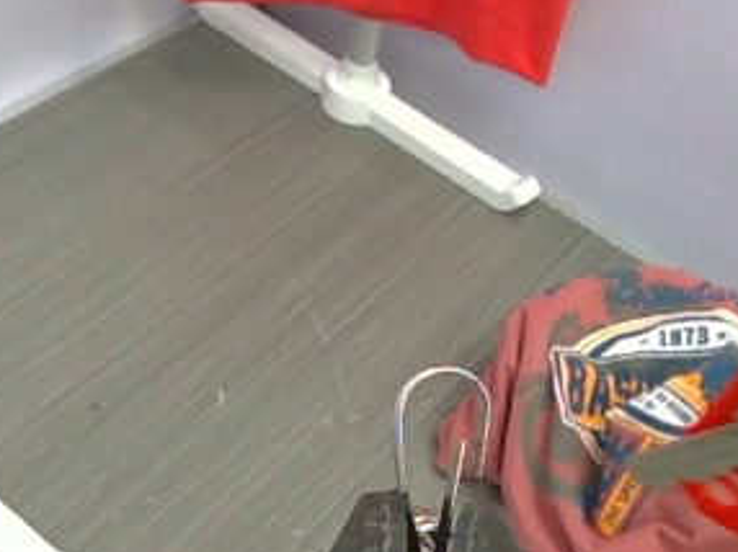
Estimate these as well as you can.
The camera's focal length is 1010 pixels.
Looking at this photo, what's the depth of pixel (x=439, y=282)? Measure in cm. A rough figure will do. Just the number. 77
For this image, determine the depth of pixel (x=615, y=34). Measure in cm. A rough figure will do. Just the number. 79
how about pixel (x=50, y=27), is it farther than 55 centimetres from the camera yep
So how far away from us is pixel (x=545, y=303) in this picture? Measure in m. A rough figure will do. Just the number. 0.66
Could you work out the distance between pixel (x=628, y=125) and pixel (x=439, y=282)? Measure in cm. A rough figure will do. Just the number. 21
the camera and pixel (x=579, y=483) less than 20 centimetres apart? nope
